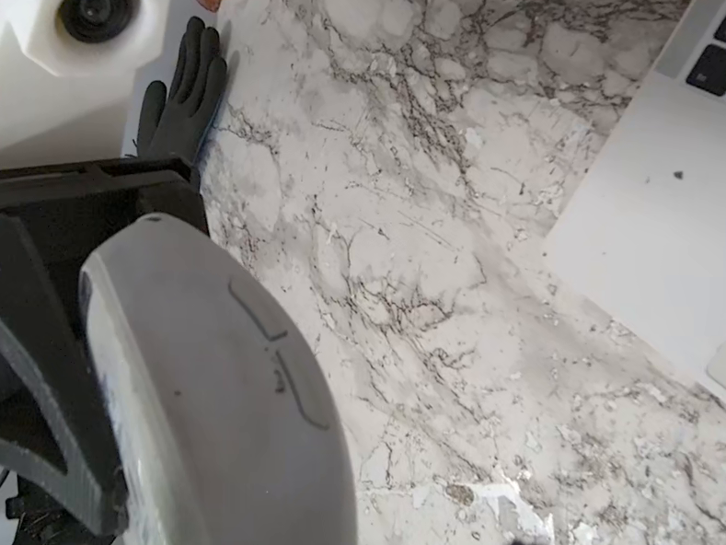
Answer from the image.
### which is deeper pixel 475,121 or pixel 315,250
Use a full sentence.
Given pixel 475,121 and pixel 315,250, the farther one from the lens is pixel 315,250.

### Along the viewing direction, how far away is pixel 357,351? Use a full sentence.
The depth at pixel 357,351 is 40.6 cm.

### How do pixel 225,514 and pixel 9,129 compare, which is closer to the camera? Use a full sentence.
Weighing pixel 225,514 against pixel 9,129 for camera distance, the nearer is pixel 225,514.

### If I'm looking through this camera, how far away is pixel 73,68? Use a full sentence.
The camera is separated from pixel 73,68 by 13.4 cm.

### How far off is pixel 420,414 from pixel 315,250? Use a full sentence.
The distance separating pixel 315,250 and pixel 420,414 is roughly 13.6 cm.

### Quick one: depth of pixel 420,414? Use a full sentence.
From the lens, pixel 420,414 is about 36.8 cm away.

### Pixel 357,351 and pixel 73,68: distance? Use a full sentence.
distance from pixel 357,351 to pixel 73,68 is roughly 29.3 cm

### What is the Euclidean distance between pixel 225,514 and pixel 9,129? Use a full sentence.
From pixel 225,514 to pixel 9,129 it is 12.2 cm.

